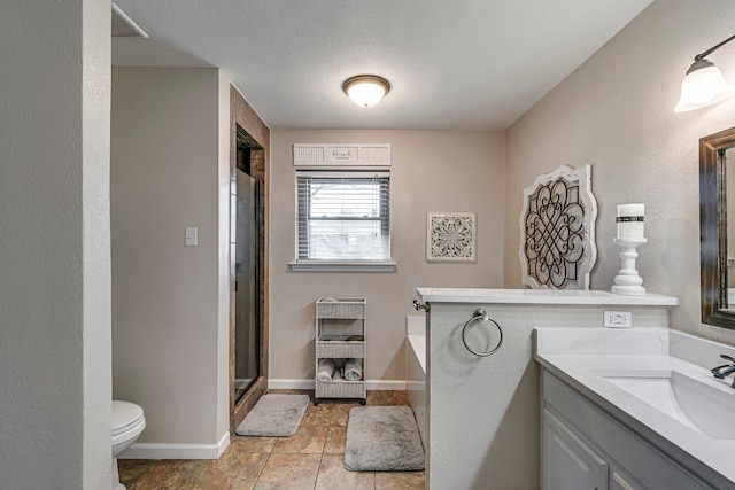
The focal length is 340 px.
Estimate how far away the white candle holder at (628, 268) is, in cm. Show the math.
Endpoints: (628, 241), (628, 295)
True size ≈ 23.3 cm
Size in the image = 295 − 241 = 54 px
Depth = focal length × true size / size in the image = 340 × 23.3 / 54 = 146.7 cm
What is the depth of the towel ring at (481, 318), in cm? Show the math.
Endpoints: (466, 321), (497, 351)
True size ≈ 18.4 cm
Size in the image = √((497 − 466)² + (351 − 321)²) = 43 px
Depth = focal length × true size / size in the image = 340 × 18.4 / 43 = 145.5 cm
